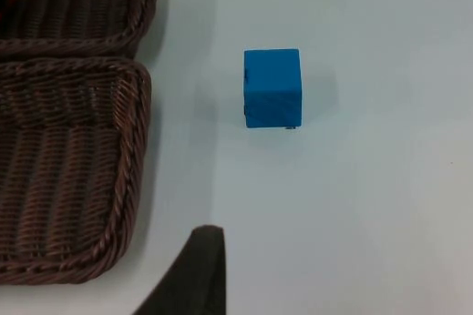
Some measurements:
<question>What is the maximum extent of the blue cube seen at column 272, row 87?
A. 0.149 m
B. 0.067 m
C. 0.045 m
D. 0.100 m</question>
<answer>B</answer>
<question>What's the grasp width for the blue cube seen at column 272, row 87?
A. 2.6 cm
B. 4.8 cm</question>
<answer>B</answer>
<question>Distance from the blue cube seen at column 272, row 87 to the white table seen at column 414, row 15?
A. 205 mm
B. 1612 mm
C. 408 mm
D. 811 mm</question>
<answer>A</answer>
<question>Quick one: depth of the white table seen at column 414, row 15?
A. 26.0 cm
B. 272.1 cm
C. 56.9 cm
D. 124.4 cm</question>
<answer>C</answer>
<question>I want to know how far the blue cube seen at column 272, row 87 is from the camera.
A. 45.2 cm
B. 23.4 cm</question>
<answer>A</answer>
